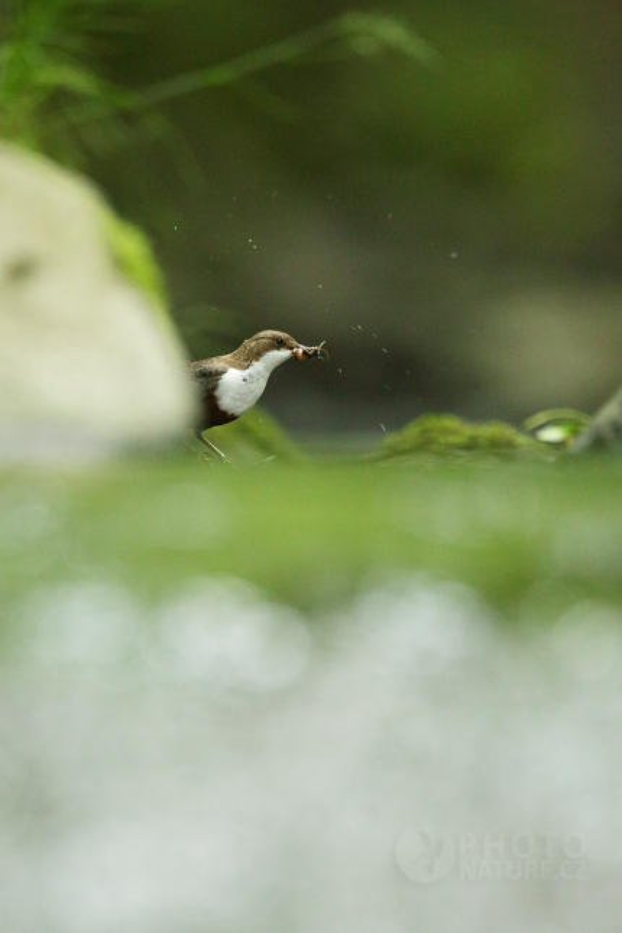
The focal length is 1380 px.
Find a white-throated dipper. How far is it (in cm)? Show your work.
Pixel: (240, 378)
Edge pixels: (194, 427), (292, 337)
Apparent size = √((292 - 194)² + (427 - 337)²) = 133 px
Real size ≈ 12.0 cm
Depth = focal length × real size / apparent size = 1380 × 12.0 / 133 = 124.5 cm
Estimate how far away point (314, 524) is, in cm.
133.3
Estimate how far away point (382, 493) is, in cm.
141.1
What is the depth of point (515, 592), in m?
1.274
